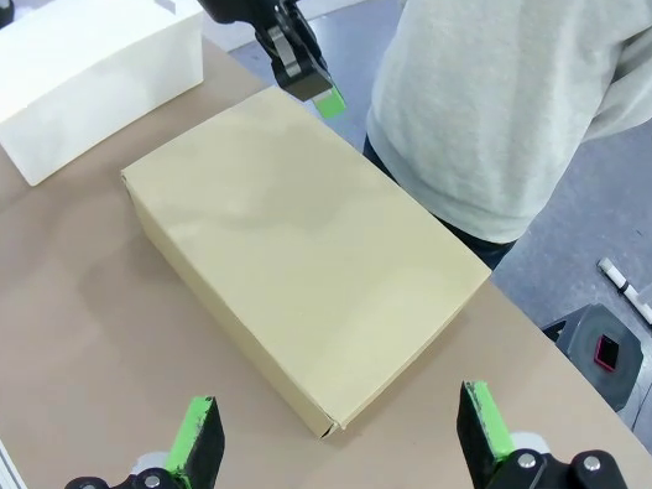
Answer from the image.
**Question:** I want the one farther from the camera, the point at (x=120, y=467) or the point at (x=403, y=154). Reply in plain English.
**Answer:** Comparing the point at (x=120, y=467) with the point at (x=403, y=154), the object at greater depth is the point at (x=403, y=154).

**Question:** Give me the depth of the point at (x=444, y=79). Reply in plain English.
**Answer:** The point at (x=444, y=79) lies at roughly 55.0 cm from the camera.

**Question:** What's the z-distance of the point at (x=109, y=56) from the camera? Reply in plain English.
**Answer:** As far as I can tell, the point at (x=109, y=56) is 50.7 cm from the camera.

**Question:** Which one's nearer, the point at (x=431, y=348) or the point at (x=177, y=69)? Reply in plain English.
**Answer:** Out of the point at (x=431, y=348) and the point at (x=177, y=69), closest to the camera is the point at (x=431, y=348).

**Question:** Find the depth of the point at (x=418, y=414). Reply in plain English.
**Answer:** The point at (x=418, y=414) has a depth from the camera of 46.4 cm.

